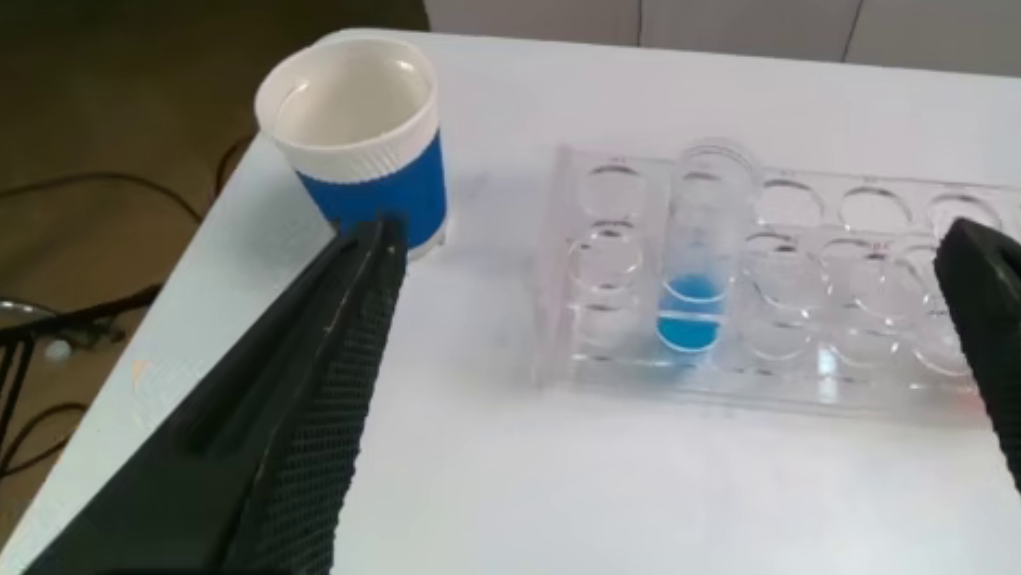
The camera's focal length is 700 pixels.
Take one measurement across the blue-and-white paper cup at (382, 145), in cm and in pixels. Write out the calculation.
True size ≈ 6.4 cm
Edge pixels: (284, 154), (438, 141)
Size in pixels = √((438 − 284)² + (154 − 141)²) = 155 px
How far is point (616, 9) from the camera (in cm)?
131.7
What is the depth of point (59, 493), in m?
0.29
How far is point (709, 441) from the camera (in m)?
0.30
